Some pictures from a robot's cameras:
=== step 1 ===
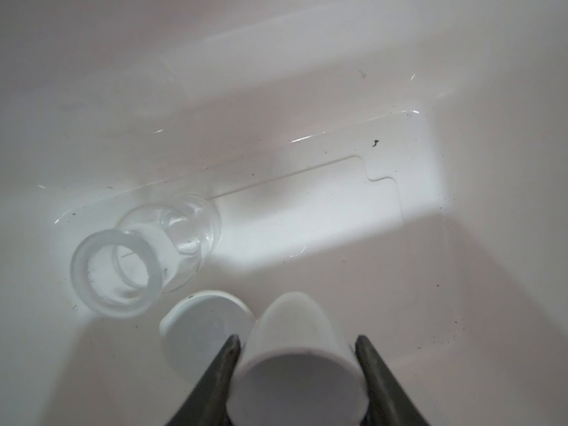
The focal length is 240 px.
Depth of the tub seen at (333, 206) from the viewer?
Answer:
~17.1 cm
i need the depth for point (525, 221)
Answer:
~11.9 cm
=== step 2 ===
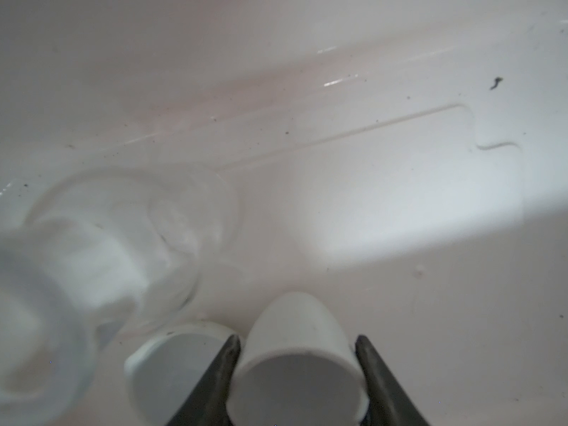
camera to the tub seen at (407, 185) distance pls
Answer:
~10.5 cm
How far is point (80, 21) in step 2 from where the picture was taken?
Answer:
~10.3 cm
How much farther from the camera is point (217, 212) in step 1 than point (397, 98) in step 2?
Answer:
7.6 cm
